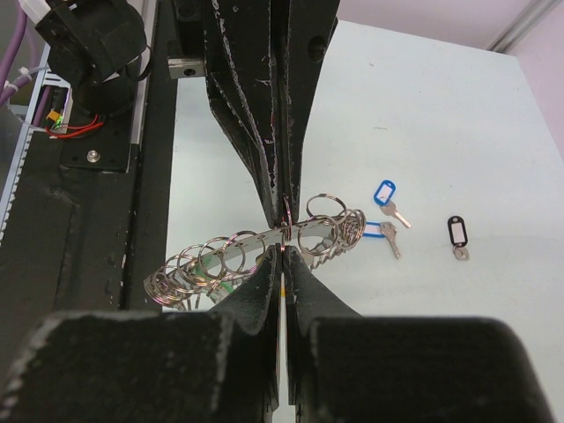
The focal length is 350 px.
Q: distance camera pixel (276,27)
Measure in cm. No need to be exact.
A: It's 13 cm away.
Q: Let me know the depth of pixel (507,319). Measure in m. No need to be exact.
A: 0.47 m or so.
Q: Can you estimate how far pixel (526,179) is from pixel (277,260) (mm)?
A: That's roughly 637 mm.
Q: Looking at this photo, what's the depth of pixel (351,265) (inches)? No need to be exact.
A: Looks like 17 in.
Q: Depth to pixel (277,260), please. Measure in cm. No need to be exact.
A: It's about 12 cm away.
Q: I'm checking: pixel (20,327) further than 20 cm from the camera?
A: yes
